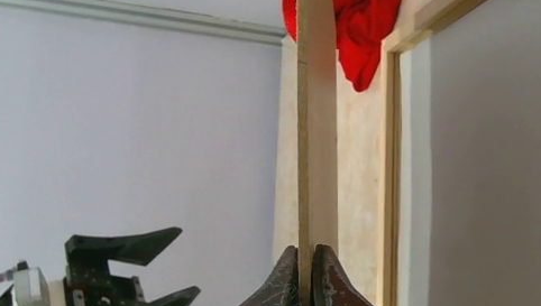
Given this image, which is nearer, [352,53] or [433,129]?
[433,129]

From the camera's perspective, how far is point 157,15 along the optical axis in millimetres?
969

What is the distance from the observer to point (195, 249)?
956 millimetres

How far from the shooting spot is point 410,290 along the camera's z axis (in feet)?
1.352

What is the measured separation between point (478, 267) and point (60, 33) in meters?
0.873

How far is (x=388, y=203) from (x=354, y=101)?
17.6 centimetres

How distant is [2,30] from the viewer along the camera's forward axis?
0.929 meters

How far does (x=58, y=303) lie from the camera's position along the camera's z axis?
531 mm

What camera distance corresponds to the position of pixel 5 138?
908mm

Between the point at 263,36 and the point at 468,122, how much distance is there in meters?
0.716

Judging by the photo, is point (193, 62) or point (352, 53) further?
point (193, 62)

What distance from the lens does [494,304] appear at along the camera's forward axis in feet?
0.995

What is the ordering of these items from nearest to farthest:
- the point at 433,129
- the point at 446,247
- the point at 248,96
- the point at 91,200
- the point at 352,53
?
the point at 446,247 < the point at 433,129 < the point at 352,53 < the point at 91,200 < the point at 248,96

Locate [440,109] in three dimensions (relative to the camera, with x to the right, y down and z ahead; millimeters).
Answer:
(140, -36, 391)

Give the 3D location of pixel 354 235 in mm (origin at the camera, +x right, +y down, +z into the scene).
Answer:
(97, 96, 551)

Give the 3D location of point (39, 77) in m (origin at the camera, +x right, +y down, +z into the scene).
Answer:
(-0.412, -0.134, 0.933)

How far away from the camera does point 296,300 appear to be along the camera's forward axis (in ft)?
0.342

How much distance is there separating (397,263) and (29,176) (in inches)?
28.46

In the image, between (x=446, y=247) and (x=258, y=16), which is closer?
(x=446, y=247)

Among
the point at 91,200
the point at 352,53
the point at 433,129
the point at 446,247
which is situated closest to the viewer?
the point at 446,247

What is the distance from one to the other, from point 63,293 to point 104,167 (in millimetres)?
427

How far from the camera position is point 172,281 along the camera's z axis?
937 millimetres

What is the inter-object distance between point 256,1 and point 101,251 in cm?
52.8
